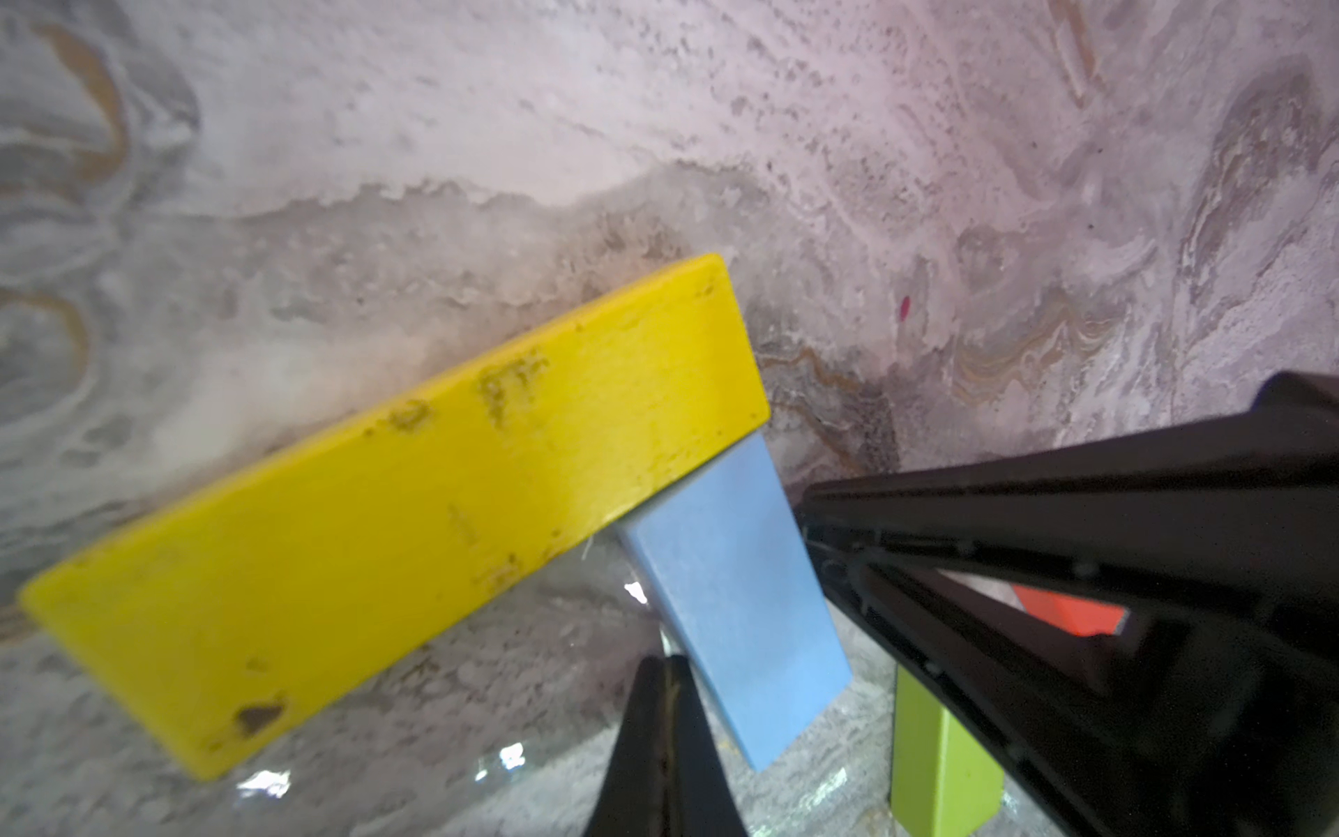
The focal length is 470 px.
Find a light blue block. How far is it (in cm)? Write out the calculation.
Position in the image: (731, 609)
Opposite edges: (679, 642), (814, 572)
Size in the image = √((814 − 679)² + (642 − 572)²) = 152 px
Physical size ≈ 2.9 cm
Distance = focal length × physical size ÷ size in the image = 470 × 2.9 ÷ 152 = 9.0 cm
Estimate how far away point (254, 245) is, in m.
0.061
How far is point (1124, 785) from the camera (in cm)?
7.4
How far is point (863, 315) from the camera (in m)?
0.107
